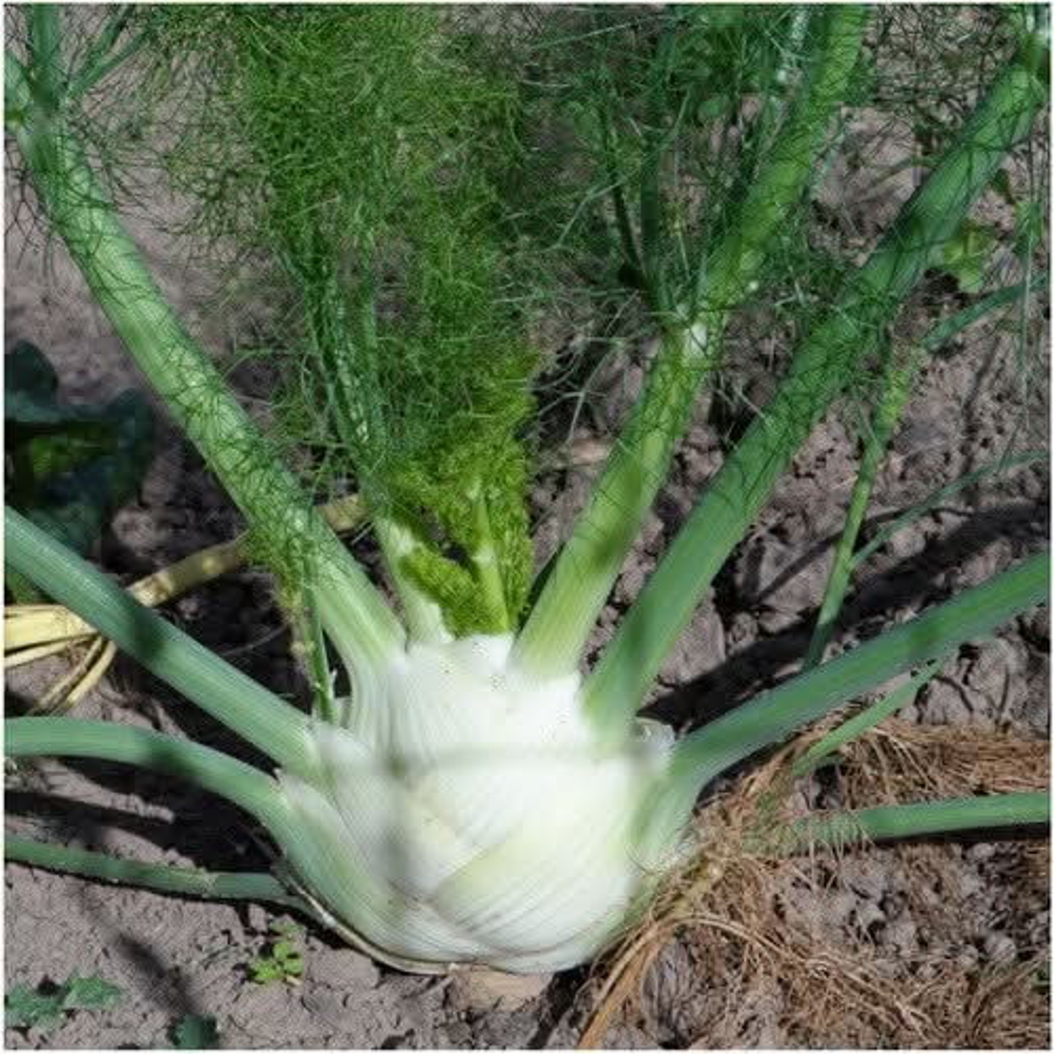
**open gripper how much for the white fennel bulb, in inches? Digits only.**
3.7

